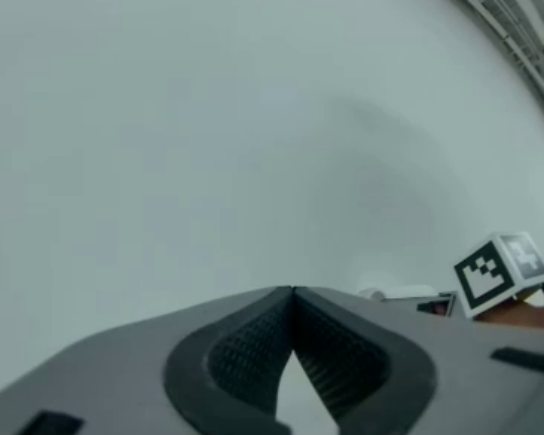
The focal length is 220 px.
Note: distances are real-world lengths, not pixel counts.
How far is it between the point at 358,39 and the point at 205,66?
0.36 m

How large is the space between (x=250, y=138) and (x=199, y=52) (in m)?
0.16

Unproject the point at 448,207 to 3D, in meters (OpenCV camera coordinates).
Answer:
(0.397, -0.008, 0.428)

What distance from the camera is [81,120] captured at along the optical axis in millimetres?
232

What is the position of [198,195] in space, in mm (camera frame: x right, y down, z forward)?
(-94, -27, 280)

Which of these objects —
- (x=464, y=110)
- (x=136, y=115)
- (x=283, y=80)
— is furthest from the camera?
(x=464, y=110)

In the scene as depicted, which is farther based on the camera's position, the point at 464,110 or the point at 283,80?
the point at 464,110

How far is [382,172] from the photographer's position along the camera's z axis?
36.9 cm

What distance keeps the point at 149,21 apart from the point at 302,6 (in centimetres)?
31.1

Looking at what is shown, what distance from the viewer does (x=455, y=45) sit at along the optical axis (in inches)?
21.11

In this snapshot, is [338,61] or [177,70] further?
[338,61]

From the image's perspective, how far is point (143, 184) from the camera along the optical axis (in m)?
0.26

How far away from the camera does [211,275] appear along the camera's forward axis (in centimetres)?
28.2

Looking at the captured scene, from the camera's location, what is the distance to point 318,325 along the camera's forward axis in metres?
0.09

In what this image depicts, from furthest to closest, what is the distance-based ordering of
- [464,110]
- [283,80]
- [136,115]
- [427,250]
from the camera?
[464,110]
[427,250]
[283,80]
[136,115]

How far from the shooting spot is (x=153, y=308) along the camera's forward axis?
260mm

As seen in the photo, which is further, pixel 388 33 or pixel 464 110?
pixel 464 110

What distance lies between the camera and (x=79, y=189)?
0.23 metres

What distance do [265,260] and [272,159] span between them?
0.458 ft

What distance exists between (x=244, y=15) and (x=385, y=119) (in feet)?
1.11

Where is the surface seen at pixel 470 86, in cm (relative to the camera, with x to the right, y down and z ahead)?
(70.6, -43.0, 53.2)

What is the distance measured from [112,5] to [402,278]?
0.71 m

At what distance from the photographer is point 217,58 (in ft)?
0.94
